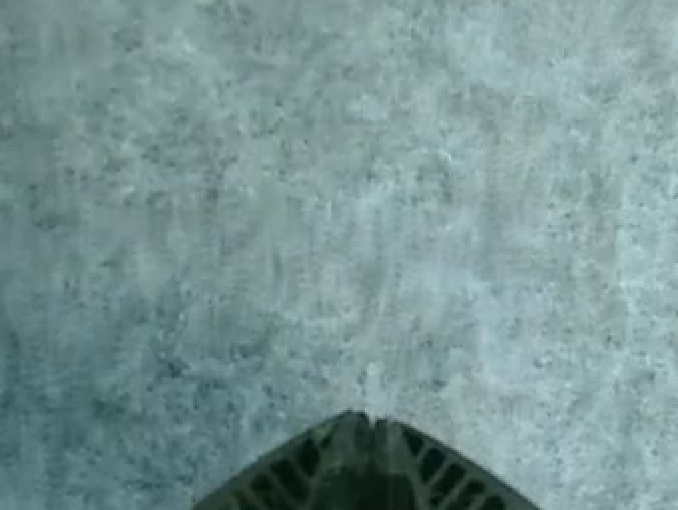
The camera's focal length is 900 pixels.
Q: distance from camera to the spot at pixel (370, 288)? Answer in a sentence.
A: The camera depth at the spot at pixel (370, 288) is 6.3 inches.
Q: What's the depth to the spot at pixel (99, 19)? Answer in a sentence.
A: The estimated depth of the spot at pixel (99, 19) from the camera is 6.8 inches.
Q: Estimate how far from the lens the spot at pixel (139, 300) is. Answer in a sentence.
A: The distance between the camera and the spot at pixel (139, 300) comes out to 6.2 inches.
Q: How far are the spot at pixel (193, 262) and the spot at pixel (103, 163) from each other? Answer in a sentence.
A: Measured point to point, the spot at pixel (193, 262) and the spot at pixel (103, 163) are 0.9 inches apart.
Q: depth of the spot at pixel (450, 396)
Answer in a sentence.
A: The spot at pixel (450, 396) lies at roughly 6.1 inches from the camera.
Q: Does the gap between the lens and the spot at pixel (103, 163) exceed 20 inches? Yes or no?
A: no
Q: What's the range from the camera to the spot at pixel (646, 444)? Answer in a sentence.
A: The spot at pixel (646, 444) has a depth from the camera of 6.0 inches.
